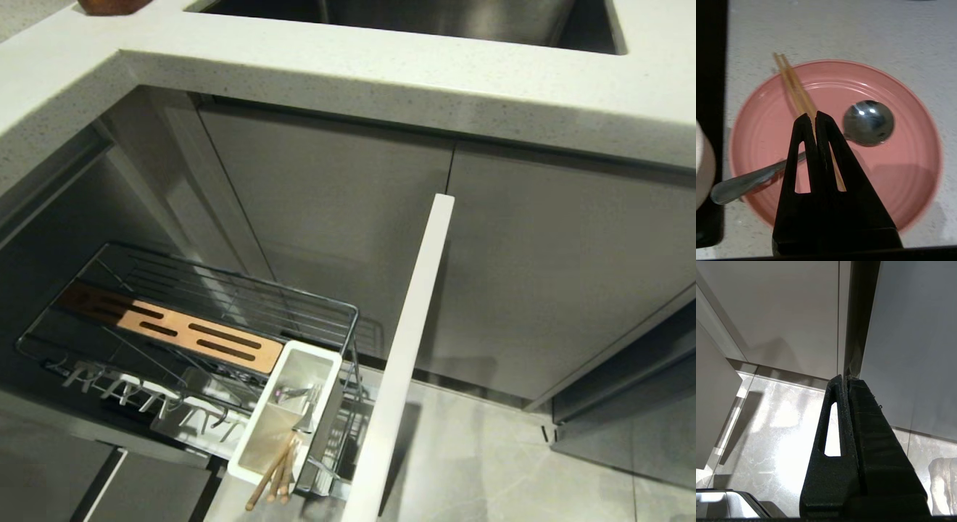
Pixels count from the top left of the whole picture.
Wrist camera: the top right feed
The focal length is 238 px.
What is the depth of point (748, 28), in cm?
36.1
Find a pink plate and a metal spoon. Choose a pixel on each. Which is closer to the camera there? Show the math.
Pink plate: at (892, 181), depth ≈ 21.9 cm
Metal spoon: at (868, 122), depth ≈ 24.3 cm
Comparison: 21.9 < 24.3
Closer: pink plate
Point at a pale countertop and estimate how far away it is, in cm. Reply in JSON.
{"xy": [946, 54], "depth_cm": 31.2}
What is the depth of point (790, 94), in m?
0.279
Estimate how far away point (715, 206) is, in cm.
22.5
